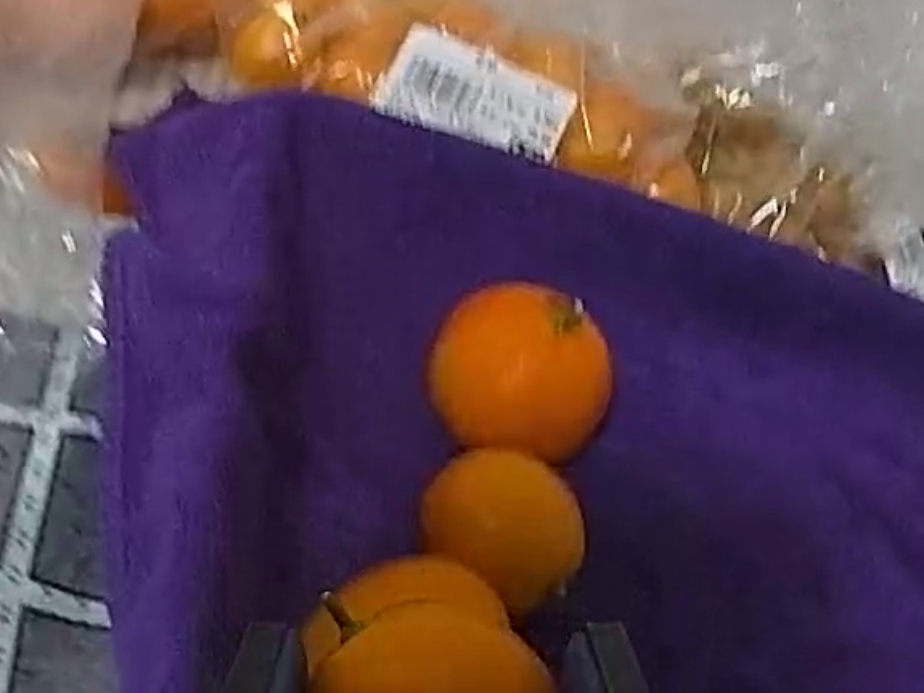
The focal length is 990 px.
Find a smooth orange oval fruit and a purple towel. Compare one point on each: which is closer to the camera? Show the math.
Smooth orange oval fruit: pixel (516, 375), depth ~ 21.4 cm
Purple towel: pixel (784, 557), depth ~ 25.0 cm
Comparison: 21.4 < 25.0
Closer: smooth orange oval fruit
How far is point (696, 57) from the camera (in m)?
0.34
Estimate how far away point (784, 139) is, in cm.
34.0
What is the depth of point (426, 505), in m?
0.20
